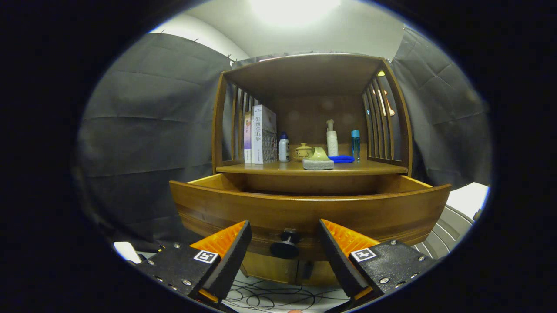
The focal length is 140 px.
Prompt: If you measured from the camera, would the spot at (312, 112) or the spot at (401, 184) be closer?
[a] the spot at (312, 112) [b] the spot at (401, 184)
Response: b

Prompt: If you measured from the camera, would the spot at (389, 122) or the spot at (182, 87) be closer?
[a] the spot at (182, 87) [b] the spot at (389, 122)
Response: b

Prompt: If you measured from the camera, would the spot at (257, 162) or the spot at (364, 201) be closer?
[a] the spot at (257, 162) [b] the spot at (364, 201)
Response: b

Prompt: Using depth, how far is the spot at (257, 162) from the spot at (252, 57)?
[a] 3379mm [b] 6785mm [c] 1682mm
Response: c

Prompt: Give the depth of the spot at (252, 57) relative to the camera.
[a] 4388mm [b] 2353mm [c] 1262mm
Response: c

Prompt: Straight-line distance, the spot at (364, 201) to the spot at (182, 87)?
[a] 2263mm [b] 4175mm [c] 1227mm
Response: c

